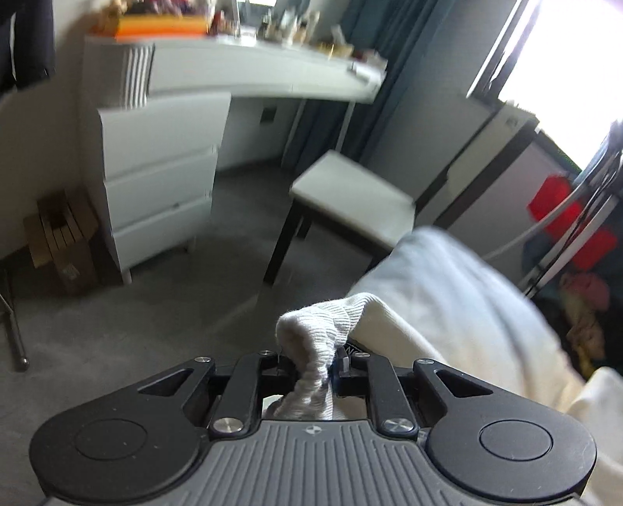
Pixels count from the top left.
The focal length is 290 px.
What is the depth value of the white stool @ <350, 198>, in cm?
Approximately 85cm
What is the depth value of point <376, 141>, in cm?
Approximately 135cm
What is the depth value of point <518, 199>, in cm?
Approximately 107cm
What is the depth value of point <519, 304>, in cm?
Approximately 35cm
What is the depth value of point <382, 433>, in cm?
Approximately 6cm
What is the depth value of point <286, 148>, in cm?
Approximately 157cm
